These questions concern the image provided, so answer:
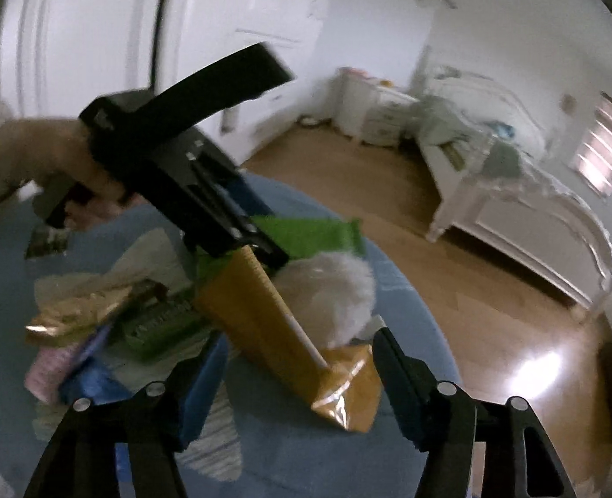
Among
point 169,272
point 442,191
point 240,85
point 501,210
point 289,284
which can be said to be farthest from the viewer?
point 442,191

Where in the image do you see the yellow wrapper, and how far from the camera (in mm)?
(278, 328), 134 mm

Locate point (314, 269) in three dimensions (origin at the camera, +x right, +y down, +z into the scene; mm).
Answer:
(5, 12, 164)

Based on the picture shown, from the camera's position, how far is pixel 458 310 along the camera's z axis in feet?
3.431

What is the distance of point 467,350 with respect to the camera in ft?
2.958

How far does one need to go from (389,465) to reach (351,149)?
2.181 meters

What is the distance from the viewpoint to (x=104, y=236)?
202 mm

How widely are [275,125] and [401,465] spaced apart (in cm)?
188.2

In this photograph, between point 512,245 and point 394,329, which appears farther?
point 512,245

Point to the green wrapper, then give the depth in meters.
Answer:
[313,236], 0.213 meters

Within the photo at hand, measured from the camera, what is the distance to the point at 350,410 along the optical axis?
0.137m

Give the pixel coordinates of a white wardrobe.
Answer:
[120, 43]

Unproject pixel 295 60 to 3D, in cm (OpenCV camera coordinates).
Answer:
(-5.9, -122.6, 144.7)

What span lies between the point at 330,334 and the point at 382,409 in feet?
0.218

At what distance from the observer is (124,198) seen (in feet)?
0.394

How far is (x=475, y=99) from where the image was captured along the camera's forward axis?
222.7cm

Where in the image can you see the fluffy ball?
[334,293]

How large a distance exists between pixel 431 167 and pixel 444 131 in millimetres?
361

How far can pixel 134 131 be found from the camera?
0.101m

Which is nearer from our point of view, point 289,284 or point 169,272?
point 289,284

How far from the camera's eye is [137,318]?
14.7 centimetres
